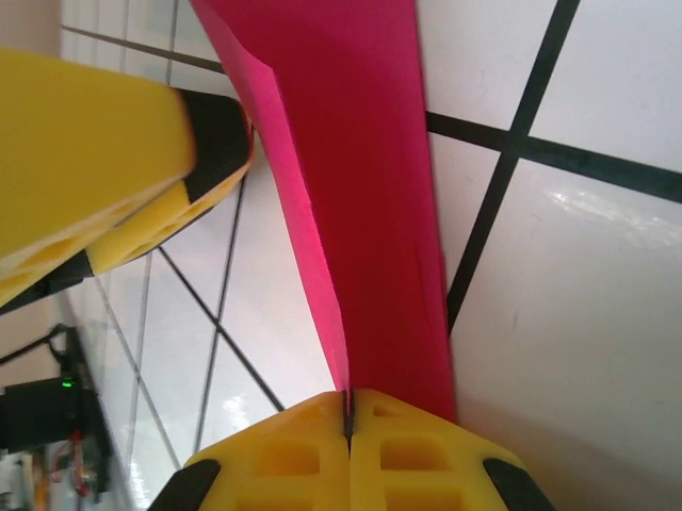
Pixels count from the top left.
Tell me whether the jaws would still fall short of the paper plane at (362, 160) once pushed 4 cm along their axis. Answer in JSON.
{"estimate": false}

